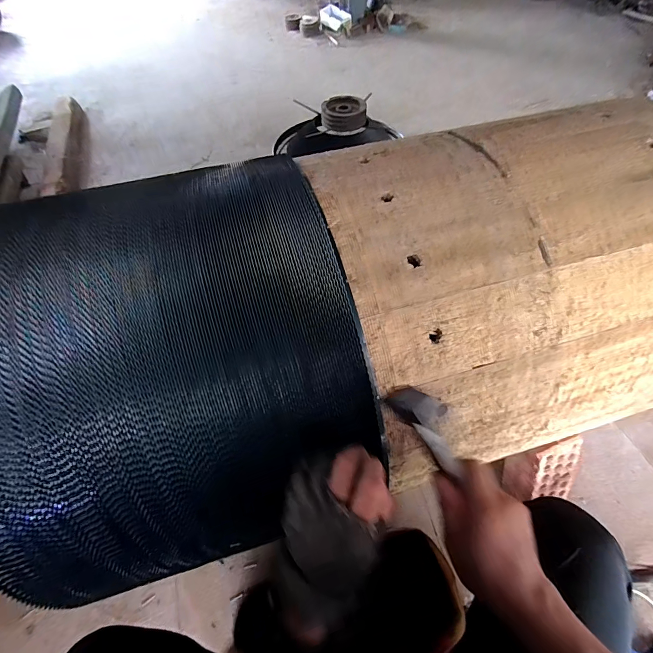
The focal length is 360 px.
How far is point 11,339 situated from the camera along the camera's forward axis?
33.0cm

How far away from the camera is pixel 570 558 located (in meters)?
0.472

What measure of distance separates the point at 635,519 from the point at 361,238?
988 millimetres

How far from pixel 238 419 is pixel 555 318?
0.377 meters

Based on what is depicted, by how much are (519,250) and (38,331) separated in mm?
509

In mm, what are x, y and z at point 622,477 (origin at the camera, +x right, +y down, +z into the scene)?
(745, 380, 897)

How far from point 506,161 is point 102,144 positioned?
2063mm

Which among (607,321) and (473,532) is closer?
(473,532)

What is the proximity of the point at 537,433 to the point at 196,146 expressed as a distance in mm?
1942

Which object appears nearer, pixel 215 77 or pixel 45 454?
pixel 45 454

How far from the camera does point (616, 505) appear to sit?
855 millimetres

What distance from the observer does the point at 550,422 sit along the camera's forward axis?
0.490m

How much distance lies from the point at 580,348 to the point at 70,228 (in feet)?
1.956

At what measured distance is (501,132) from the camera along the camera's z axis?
512mm

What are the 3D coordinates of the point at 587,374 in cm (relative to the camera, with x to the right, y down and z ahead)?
(33.2, 6.1, 45.4)

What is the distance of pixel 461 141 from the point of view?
0.497 meters

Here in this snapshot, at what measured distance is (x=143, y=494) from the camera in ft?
1.172

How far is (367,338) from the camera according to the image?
382 millimetres

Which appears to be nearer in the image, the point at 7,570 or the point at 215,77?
the point at 7,570

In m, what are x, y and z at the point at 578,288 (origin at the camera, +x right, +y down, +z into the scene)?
(0.298, -0.044, 0.422)

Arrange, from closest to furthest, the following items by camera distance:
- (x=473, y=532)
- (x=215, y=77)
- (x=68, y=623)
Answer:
(x=473, y=532) < (x=68, y=623) < (x=215, y=77)

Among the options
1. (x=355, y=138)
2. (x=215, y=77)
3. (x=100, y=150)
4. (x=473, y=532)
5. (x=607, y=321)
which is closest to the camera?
(x=473, y=532)

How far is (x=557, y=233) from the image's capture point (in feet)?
1.389
